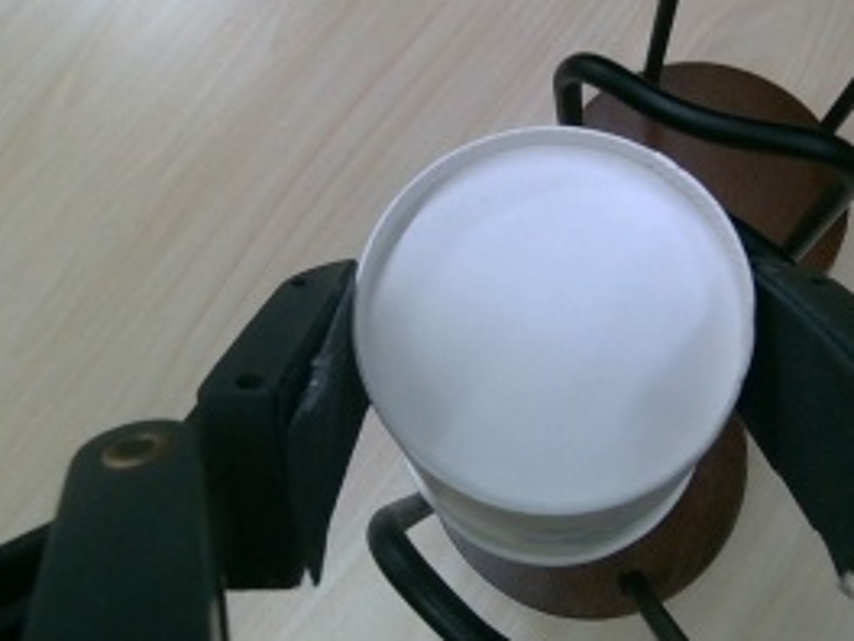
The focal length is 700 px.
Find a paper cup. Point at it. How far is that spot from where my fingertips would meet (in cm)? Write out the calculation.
Where the fingertips would meet: at (549, 305), depth: about 11.2 cm
Paper cup: at (554, 315), depth: about 9.0 cm
Forward = object depth - fingertip depth = 9.0 - 11.2 = -2.2 cm
Right of the fingertips: about -0.1 cm
Down from the fingertips: about 0.0 cm
Straight-line distance = sqrt(forward^2 + right^2 + down^2) = sqrt((-2.2)^2 + (-0.1)^2 + 0.0^2) = 2.2 cm
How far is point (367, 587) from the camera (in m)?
0.239
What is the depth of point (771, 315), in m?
0.090
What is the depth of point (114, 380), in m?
0.272
